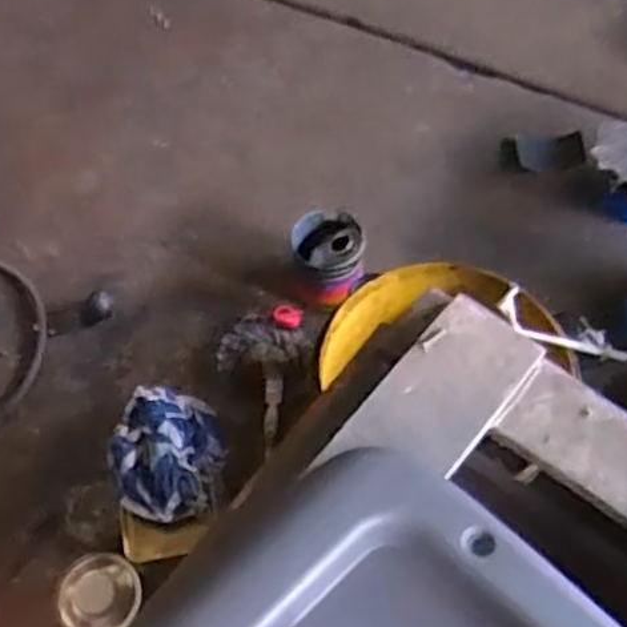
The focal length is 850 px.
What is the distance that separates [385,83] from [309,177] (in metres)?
0.245

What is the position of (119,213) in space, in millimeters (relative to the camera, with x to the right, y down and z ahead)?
(-308, -158, 1331)

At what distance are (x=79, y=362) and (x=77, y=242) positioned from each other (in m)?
0.205

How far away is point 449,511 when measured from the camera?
1.423ft

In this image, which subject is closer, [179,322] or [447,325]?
[447,325]

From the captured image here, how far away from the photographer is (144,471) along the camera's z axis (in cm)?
89.4

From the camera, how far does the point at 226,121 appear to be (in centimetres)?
137.5

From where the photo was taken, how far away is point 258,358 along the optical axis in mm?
1231

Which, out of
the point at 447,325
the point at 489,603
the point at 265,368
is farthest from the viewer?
the point at 265,368

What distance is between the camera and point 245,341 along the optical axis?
4.069 ft

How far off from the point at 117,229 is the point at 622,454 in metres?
0.974

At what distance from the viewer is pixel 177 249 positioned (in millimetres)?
1285

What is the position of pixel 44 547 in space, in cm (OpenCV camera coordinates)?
(-35.0, 30.5, 108.7)

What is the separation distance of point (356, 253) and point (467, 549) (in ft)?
2.636

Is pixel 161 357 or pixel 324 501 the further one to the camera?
pixel 161 357

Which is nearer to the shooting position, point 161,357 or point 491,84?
point 161,357

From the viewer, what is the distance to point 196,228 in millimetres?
1288

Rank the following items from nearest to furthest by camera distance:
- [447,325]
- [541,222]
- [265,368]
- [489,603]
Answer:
[489,603] < [447,325] < [265,368] < [541,222]

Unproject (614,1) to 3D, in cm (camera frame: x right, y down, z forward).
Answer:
(53.3, -55.3, 152.7)

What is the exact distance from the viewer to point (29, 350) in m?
1.288

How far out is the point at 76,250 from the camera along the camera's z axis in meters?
1.300

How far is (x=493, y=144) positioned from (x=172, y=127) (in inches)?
20.69

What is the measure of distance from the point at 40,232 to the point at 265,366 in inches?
16.93
